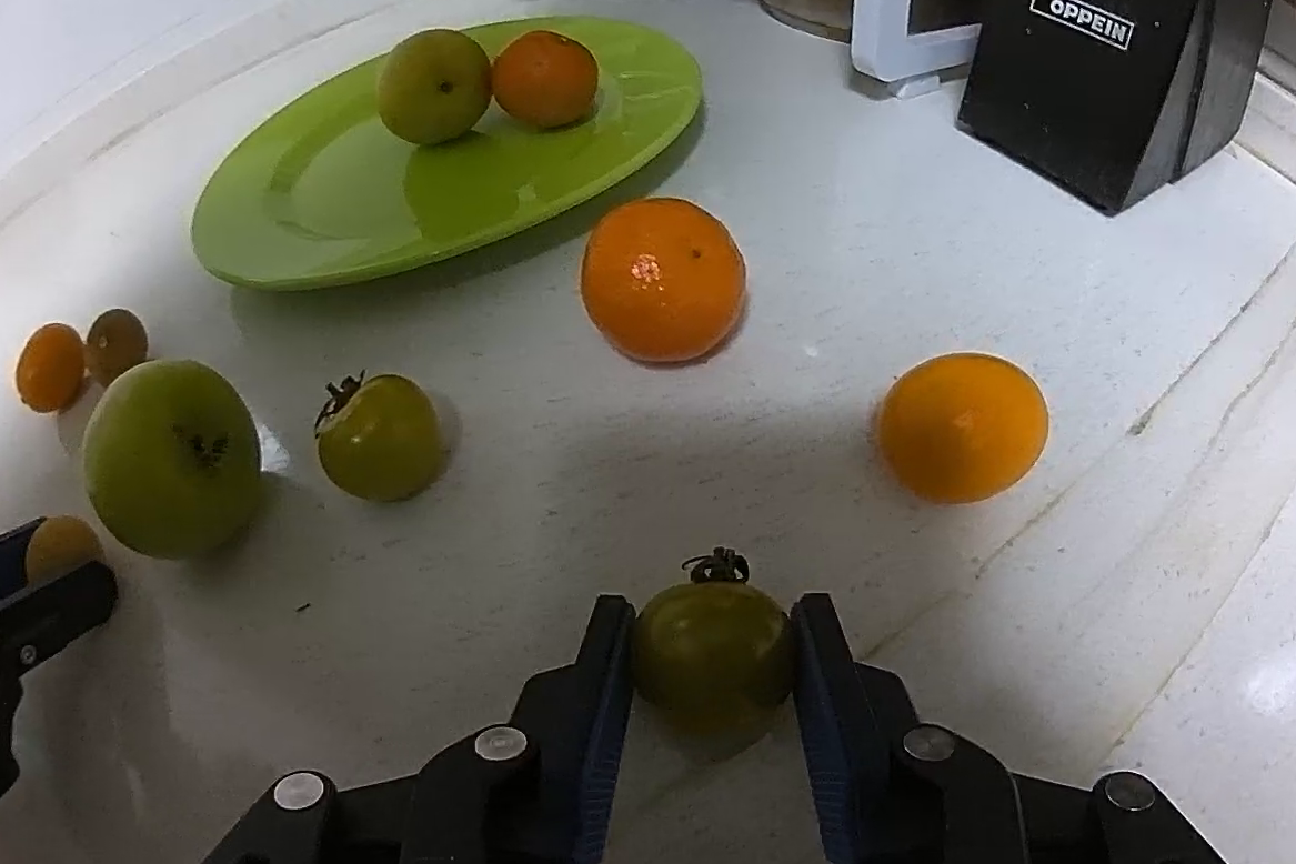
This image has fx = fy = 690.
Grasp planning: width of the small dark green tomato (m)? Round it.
0.03 meters.
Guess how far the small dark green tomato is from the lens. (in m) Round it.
0.10 meters.
